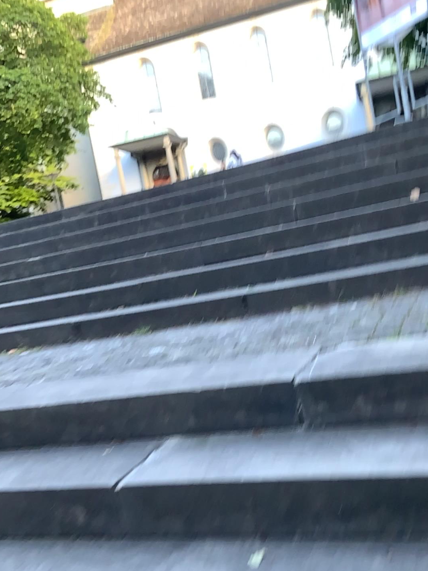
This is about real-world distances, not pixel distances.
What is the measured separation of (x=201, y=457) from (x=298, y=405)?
12.0 inches

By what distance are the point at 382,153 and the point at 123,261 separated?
2072 mm

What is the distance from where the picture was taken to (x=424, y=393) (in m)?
1.62

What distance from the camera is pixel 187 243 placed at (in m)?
4.54

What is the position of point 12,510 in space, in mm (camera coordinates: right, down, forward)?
(-559, 626, 1786)

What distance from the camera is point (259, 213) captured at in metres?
4.63

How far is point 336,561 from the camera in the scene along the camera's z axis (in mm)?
1365

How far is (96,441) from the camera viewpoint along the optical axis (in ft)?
6.74

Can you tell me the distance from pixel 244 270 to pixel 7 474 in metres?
2.14

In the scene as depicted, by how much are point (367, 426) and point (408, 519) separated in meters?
0.36

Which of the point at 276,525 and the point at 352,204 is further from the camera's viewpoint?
the point at 352,204

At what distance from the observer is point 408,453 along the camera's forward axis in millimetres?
1522

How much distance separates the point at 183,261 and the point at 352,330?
188 cm

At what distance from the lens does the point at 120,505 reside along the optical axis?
163 cm

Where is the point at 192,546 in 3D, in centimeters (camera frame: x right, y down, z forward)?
(-5, 63, 156)

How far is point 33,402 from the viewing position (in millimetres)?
2275

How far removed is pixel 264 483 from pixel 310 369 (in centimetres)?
43

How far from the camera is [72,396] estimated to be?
2226 mm

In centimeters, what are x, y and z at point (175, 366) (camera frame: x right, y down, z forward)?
(-15, 31, 246)
